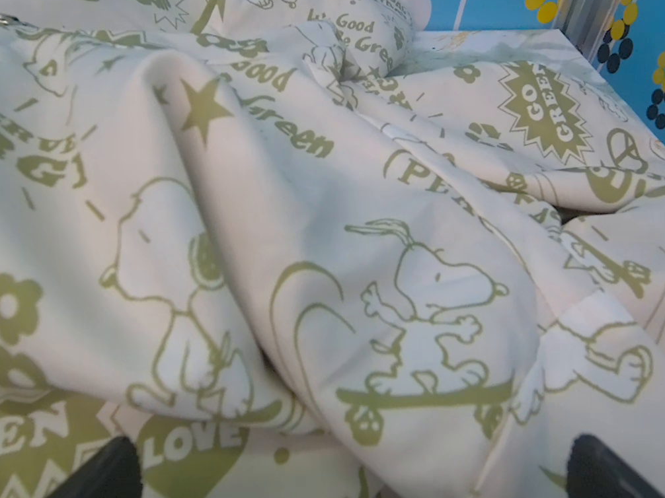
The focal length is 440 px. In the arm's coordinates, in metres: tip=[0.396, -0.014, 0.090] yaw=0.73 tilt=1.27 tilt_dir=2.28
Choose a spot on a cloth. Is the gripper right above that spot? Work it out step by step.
Cloth: at (32, 240)
Spot straight below the gripper: (346, 457)
Offset right in the image ≈ -0.070 m
Offset up in the image ≈ 0.032 m
Image right, in the arm's axes = (cos(yaw), sin(yaw)) = (cos(0.73), sin(0.73)) = (0.745, 0.667)
Image up, in the arm's axes = (-sin(yaw), cos(yaw)) = (-0.667, 0.745)
Move = offset right × image right + offset up × image up = -0.070 × (0.745, 0.667) + 0.032 × (-0.667, 0.745) = (-0.073, -0.023) m
Target = tip + move = (0.396, -0.014) + (-0.073, -0.023) = (0.323, -0.037) m
Distance to move = √((-0.073)² + (-0.023)²) = 0.077 m
Lined up (within 0.02 m)? 0.077 ≥ 0.02, so no
